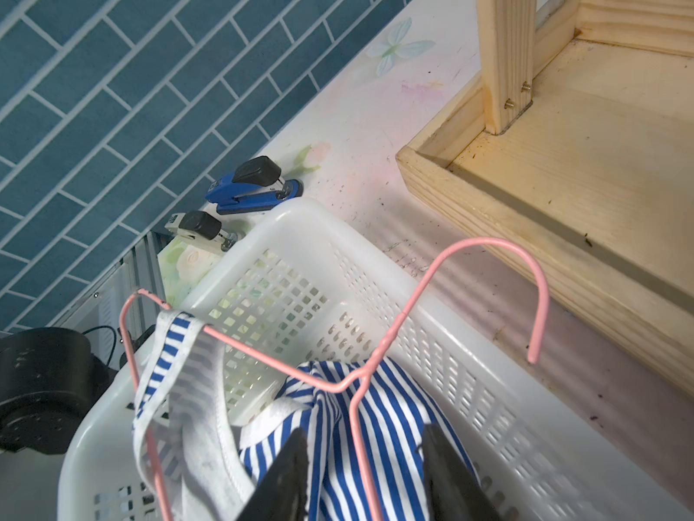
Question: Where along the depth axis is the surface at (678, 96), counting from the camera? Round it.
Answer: approximately 9 inches

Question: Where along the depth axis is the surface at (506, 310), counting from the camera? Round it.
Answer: approximately 9 inches

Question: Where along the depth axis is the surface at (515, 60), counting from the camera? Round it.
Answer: approximately 10 inches

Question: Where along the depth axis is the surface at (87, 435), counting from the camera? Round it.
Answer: approximately 9 inches

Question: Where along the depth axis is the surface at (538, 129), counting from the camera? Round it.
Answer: approximately 11 inches

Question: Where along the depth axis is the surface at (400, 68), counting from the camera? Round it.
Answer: approximately 17 inches

